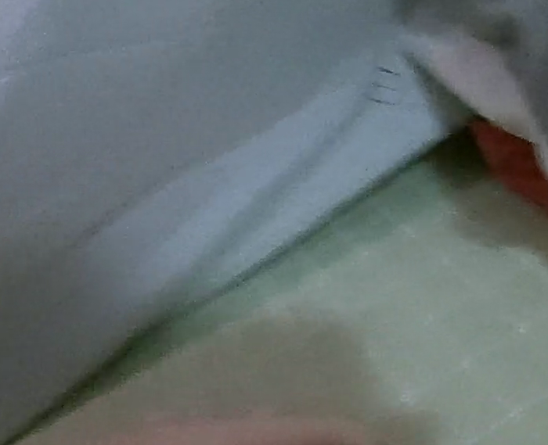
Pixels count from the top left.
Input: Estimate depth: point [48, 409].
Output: 0.428 meters
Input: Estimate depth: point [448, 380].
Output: 0.291 meters
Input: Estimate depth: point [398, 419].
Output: 0.283 meters
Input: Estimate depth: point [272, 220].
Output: 0.452 meters
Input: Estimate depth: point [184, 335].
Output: 0.434 meters
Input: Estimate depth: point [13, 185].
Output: 0.357 meters
